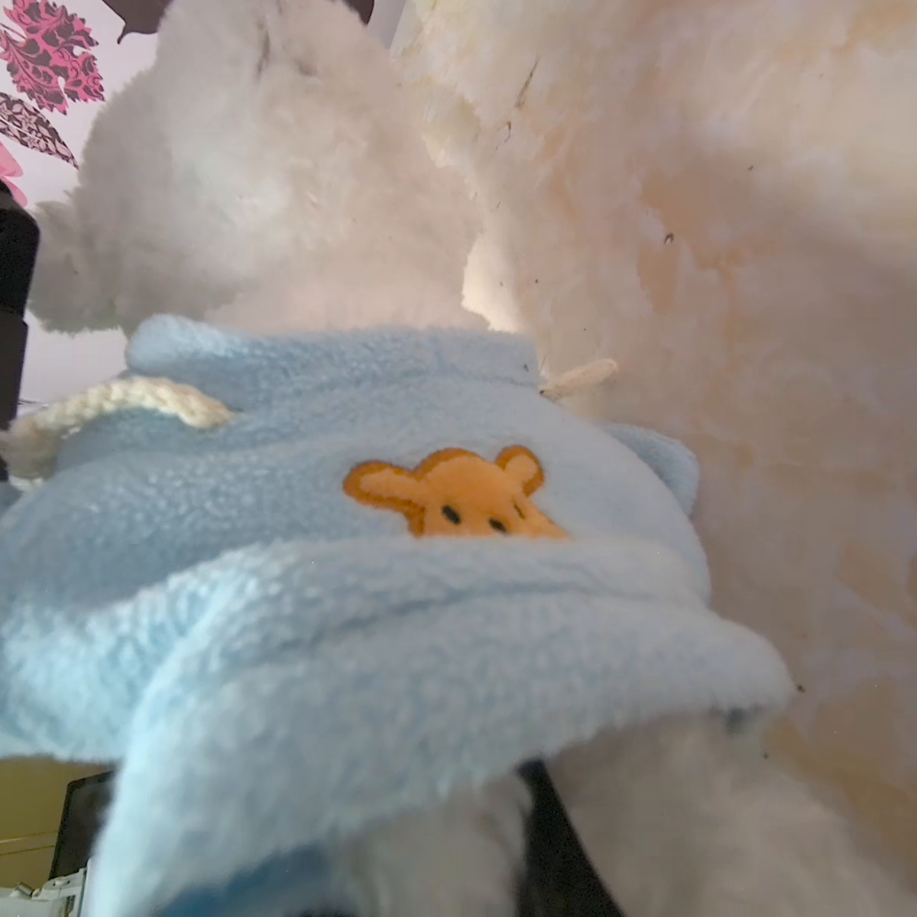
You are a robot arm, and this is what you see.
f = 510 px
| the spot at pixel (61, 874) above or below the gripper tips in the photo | below |
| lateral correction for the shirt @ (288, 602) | left |
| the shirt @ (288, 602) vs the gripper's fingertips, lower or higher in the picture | higher |
